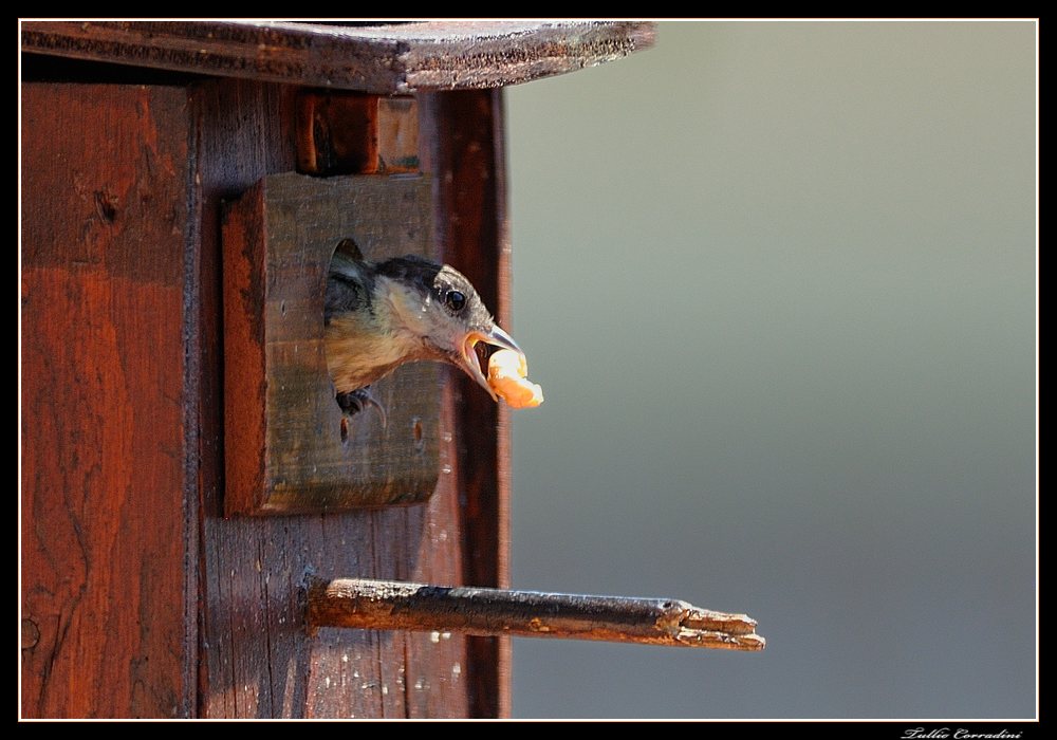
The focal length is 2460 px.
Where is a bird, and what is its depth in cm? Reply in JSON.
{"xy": [400, 321], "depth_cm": 52.5}
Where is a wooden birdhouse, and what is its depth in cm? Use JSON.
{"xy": [238, 386], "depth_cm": 50.4}
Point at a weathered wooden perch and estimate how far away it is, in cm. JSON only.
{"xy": [523, 613], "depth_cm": 49.2}
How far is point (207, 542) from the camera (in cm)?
49.8
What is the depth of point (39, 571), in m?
0.497
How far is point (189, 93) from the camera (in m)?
0.492
